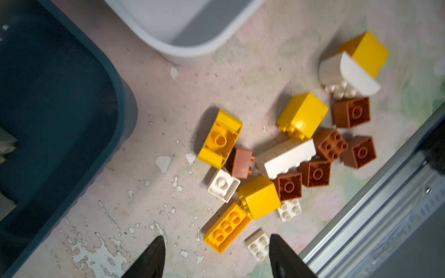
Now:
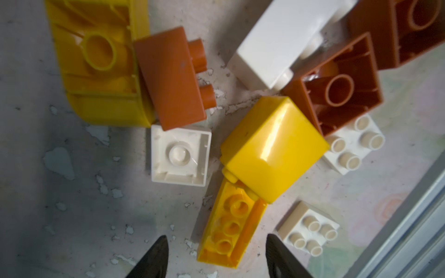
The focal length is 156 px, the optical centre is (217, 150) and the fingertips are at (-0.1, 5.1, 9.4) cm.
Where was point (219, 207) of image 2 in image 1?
[227, 215]
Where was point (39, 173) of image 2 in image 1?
[149, 163]
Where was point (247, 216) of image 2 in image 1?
[237, 225]
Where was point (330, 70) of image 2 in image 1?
[288, 178]
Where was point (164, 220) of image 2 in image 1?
[193, 213]
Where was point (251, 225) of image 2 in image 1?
[238, 230]
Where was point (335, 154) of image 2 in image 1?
[282, 210]
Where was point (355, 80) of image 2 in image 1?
[294, 185]
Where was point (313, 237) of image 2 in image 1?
[261, 250]
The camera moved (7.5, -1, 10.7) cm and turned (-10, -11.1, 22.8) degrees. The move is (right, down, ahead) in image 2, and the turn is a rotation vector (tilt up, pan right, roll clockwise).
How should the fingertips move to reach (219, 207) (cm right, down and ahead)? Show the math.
Match in image 1: (227, 215)
Lens distortion: small
Without the rotation = (227, 215) rotated by (10, 11.1, -22.8) degrees = (275, 173)
Parallax in x = 275 - 219 = 56 px
Pixels from centre = 275 - 217 = 58 px
Depth = (focal length * move right - pixels from centre * move ahead) / parallax = (156 * 7.5 - 58 * 10.7) / 56 = (1170 - 620.6) / 56 = 549.4 / 56 = 9.8 cm
Right of the camera: about 0.2 cm
Down from the camera: about 3.3 cm
From the fingertips = (right, down, depth) - fingertips = (0.2, 3.3, 9.8) - (-0.1, 5.1, 9.4) = (0.3, -1.8, 0.4) cm
Between the fingers? maybe
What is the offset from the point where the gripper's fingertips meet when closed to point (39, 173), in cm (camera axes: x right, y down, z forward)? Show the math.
Match in image 1: (149, 163)
Lens distortion: small
Without the rotation = (149, 163) rotated by (10, 11.1, -22.8) degrees = (187, 154)
Parallax in x = 187 - 39 = 148 px
Pixels from centre = 187 - 217 = -30 px
Depth = (focal length * move right - pixels from centre * move ahead) / parallax = (156 * 7.5 - (-30) * 10.7) / 148 = (1170 - (-321)) / 148 = 1491 / 148 = 10.1 cm
Right of the camera: about -11.5 cm
Down from the camera: about 1.3 cm
From the fingertips = (right, down, depth) - fingertips = (-11.5, 1.3, 10.1) - (-0.1, 5.1, 9.4) = (-11.4, -3.8, 0.7) cm
Between the fingers? no
